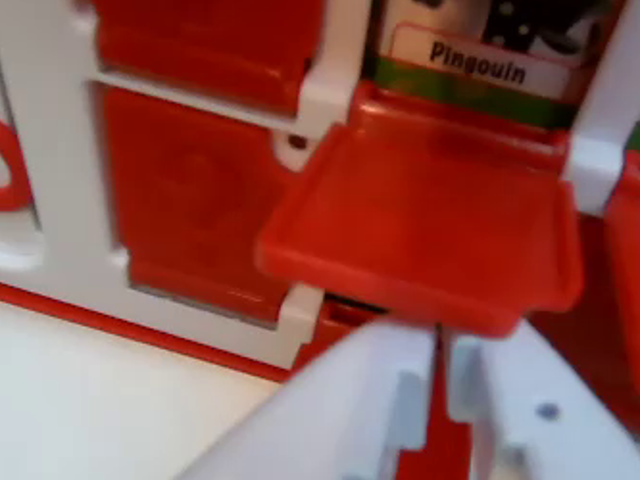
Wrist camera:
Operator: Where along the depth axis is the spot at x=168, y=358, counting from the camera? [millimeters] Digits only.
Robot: 128
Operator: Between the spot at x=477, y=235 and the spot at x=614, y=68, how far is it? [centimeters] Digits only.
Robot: 2.3
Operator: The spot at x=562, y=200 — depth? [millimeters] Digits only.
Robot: 70
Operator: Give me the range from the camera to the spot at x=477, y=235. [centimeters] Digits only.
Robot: 6.4
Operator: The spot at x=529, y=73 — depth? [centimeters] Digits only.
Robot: 7.5
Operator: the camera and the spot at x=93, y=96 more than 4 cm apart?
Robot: yep
